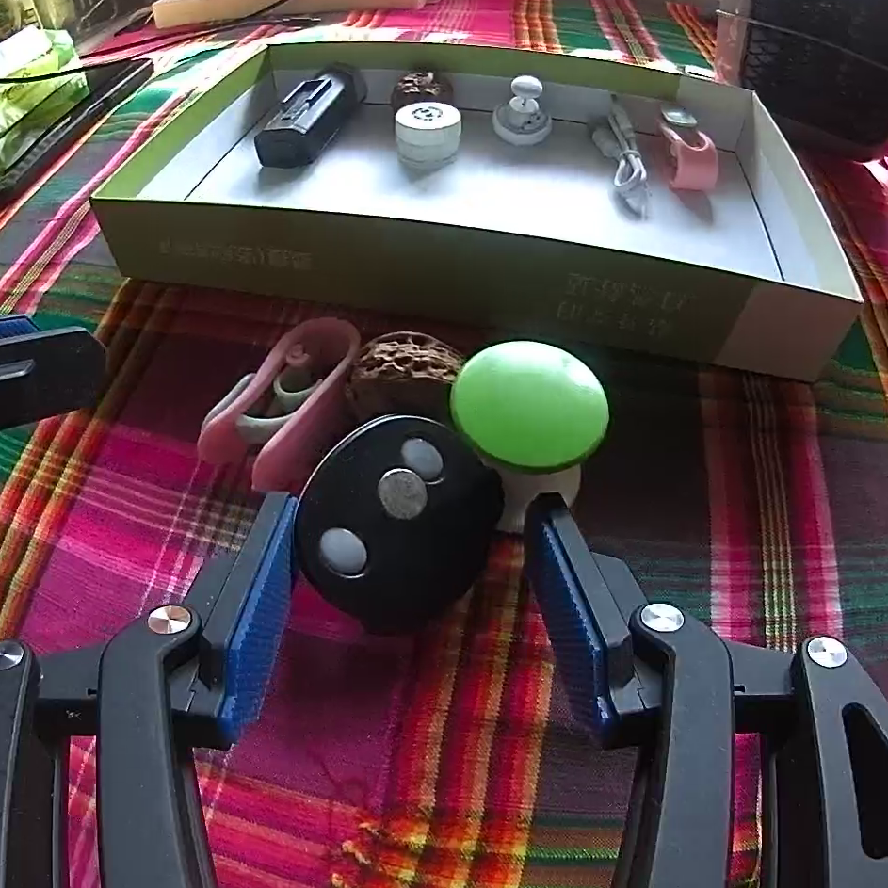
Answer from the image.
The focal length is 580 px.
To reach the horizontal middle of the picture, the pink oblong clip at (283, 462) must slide right.
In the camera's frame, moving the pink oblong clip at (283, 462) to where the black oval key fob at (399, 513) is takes 2.7 centimetres to the right, 0.6 centimetres down and 1.9 centimetres back.
